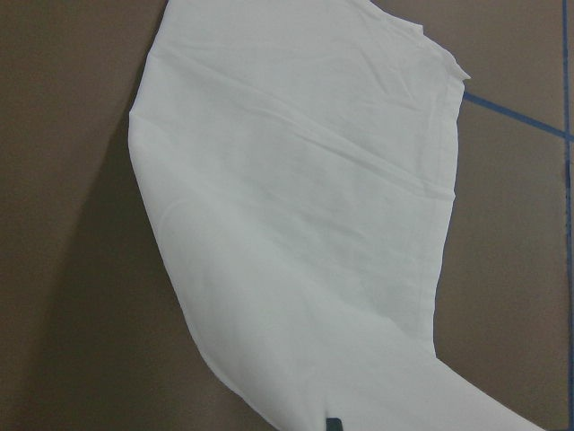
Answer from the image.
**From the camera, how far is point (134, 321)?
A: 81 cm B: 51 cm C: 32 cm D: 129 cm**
C

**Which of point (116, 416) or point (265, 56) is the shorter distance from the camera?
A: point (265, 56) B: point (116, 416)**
B

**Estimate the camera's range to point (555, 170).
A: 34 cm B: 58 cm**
B

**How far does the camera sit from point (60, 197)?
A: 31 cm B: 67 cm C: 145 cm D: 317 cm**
A

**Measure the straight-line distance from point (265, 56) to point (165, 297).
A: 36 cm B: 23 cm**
B

